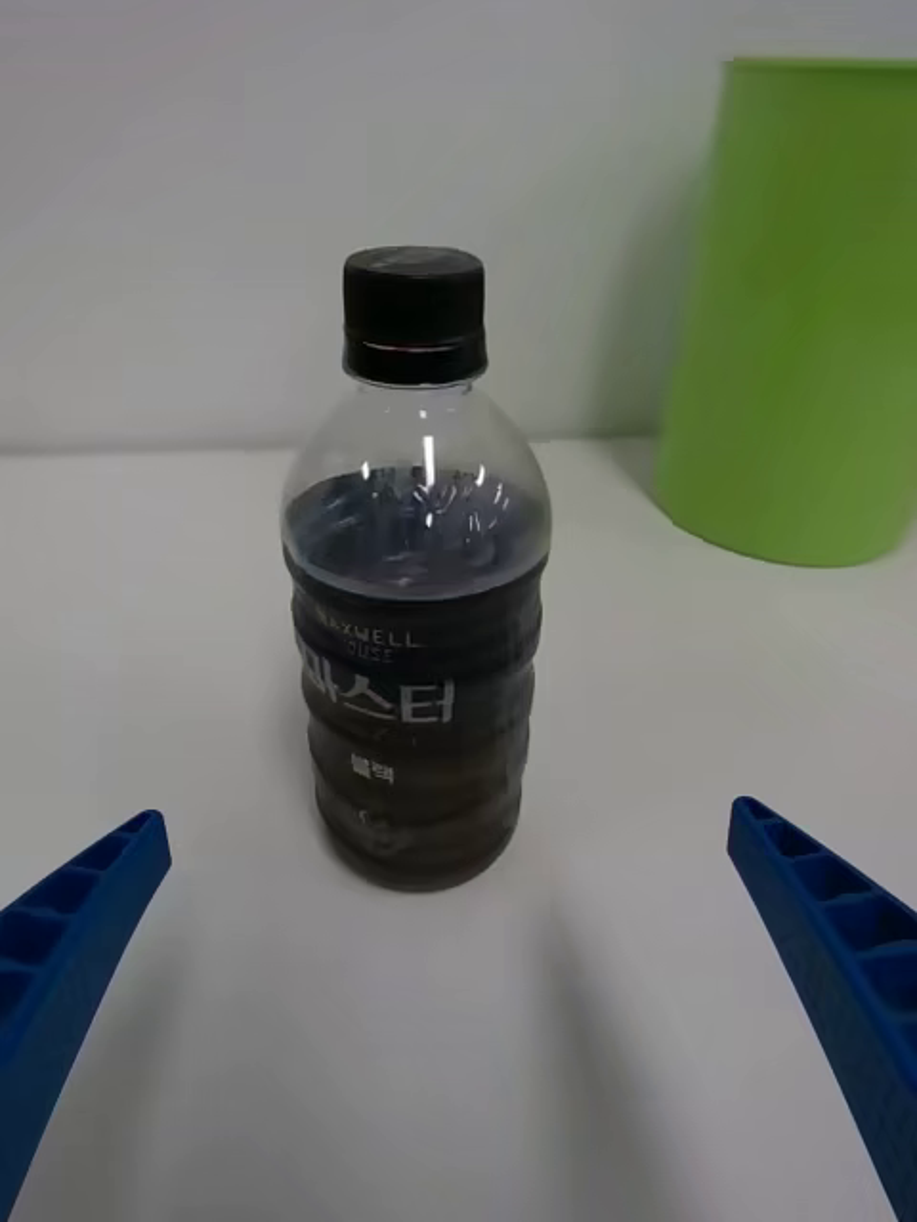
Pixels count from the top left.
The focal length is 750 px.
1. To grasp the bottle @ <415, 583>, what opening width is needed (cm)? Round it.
6 centimeters
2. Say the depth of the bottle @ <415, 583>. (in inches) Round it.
7 inches
